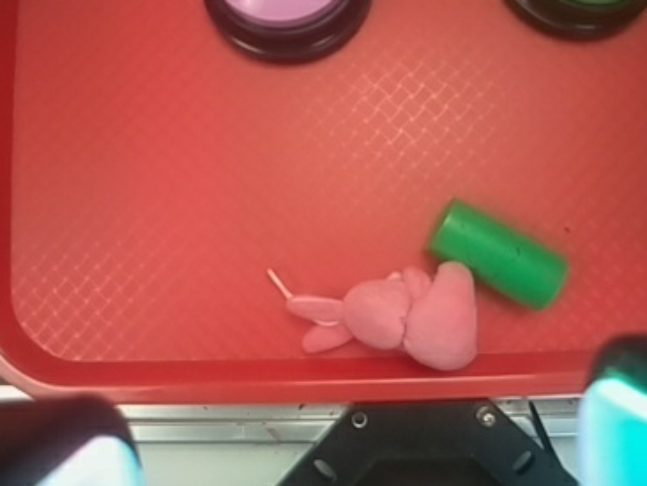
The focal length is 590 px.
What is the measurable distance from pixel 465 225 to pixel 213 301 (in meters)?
0.130

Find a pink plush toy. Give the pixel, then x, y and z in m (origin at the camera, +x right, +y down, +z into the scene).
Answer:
(405, 313), at (0.037, 0.032, 0.265)

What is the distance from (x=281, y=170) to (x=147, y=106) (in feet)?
0.254

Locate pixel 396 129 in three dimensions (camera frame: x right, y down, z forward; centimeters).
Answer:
(3.6, -5.7, 29.1)

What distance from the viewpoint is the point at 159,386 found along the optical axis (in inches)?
11.39

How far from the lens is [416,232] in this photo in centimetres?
28.9

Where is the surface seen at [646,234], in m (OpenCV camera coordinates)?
(0.162, -0.004, 0.280)

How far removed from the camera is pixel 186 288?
0.298 meters

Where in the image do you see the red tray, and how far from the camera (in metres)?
(75, 144), 0.305 metres

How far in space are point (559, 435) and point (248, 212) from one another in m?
0.189

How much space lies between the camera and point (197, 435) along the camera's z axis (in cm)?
30.1

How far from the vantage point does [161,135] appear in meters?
0.301

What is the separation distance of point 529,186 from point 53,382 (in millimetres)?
255

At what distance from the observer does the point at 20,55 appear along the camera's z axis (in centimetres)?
30.8

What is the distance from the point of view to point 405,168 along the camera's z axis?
0.290 metres

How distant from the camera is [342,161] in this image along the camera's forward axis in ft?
0.960
